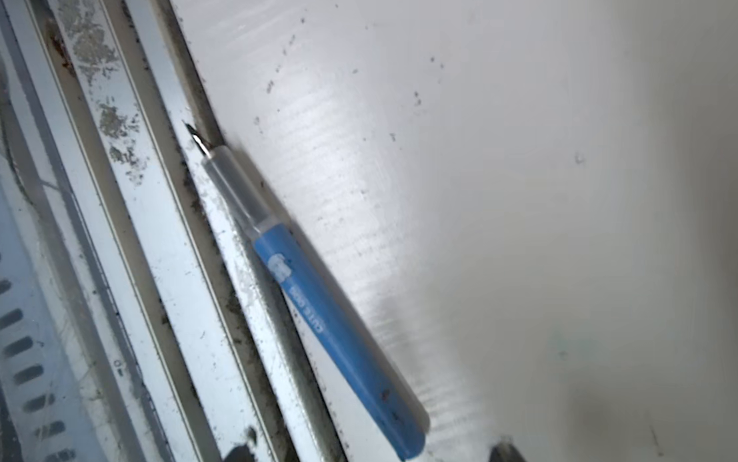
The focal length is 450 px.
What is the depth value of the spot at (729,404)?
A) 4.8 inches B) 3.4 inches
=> A
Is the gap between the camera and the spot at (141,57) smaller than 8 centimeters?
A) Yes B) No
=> B
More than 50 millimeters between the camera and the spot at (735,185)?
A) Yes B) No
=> A
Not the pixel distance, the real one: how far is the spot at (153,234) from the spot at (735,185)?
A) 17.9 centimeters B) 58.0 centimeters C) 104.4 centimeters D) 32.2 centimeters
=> A
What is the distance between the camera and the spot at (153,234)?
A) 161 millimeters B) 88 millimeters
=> A
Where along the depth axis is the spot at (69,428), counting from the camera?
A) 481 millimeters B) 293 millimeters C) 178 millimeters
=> C
